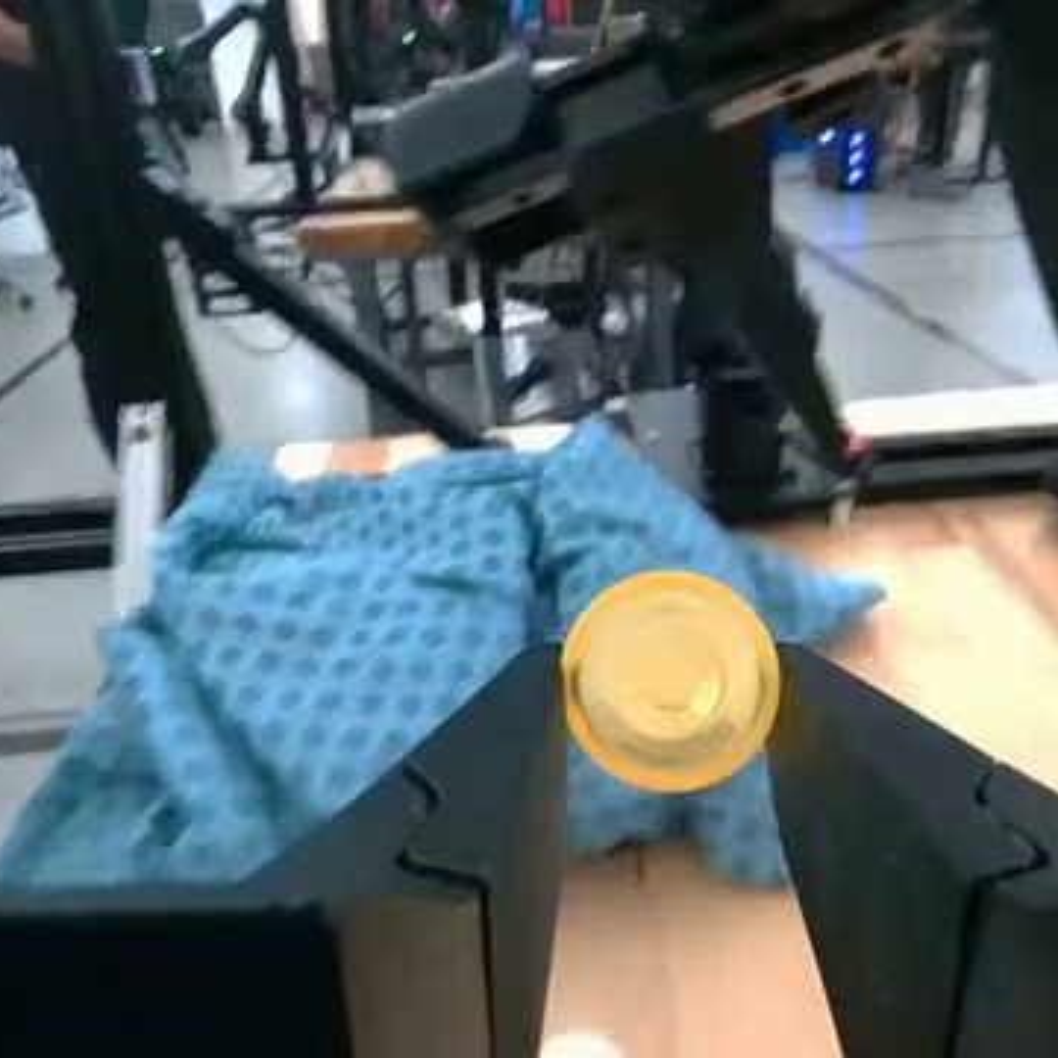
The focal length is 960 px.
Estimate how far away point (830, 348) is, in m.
3.31
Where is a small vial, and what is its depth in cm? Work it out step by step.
Position in the image: (671, 683)
Opposite edges: (670, 571), (670, 792)
Apparent size = 792 − 571 = 221 px
Physical size ≈ 2.3 cm
Depth = focal length × physical size / apparent size = 960 × 2.3 / 221 = 10.0 cm
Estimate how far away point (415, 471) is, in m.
0.47
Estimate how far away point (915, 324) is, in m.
3.56
